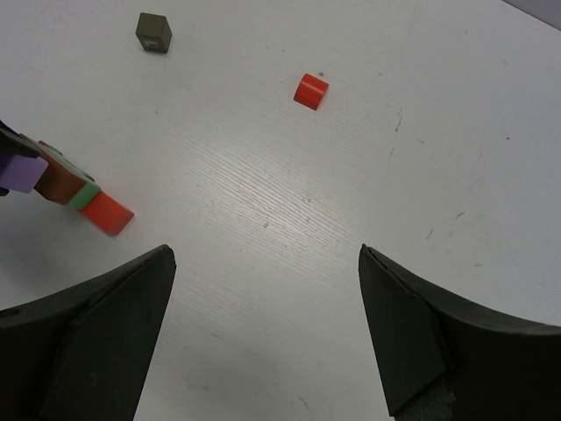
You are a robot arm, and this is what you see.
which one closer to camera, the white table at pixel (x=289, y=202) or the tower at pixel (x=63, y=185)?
tower
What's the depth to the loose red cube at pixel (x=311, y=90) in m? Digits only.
0.398
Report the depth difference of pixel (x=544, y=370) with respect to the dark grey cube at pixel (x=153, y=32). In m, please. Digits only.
-0.336
